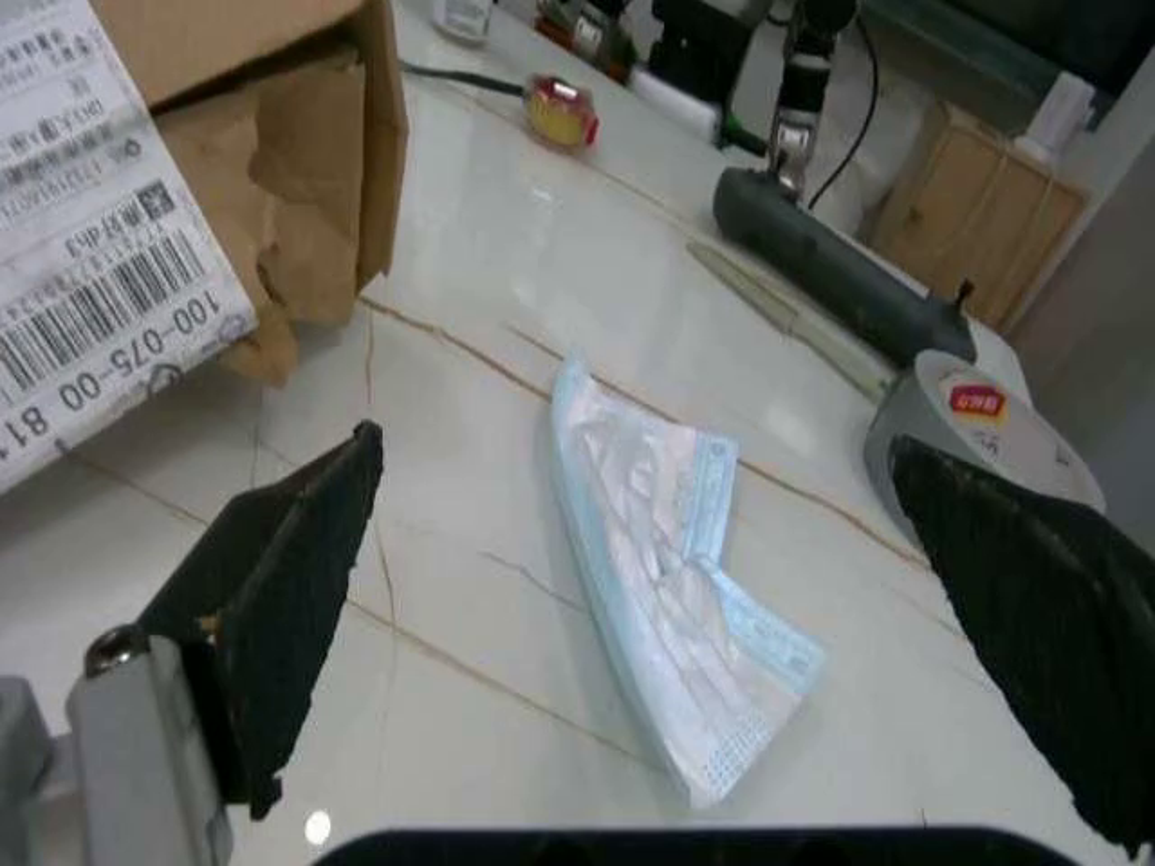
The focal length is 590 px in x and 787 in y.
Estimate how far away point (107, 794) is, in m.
0.055
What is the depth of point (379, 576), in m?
0.190
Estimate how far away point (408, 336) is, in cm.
26.7
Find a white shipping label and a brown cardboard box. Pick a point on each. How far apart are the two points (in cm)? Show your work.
White shipping label: at (121, 293), depth ≈ 15.6 cm
Brown cardboard box: at (275, 98), depth ≈ 18.4 cm
Difference in the image plane ≈ 5.8 cm
Depth difference = 18.4 − 15.6 = 2.8 cm
Straight-line distance = √(difference in the image plane² + depth difference²) = √(5.8² + 2.8²) = 6.4 cm
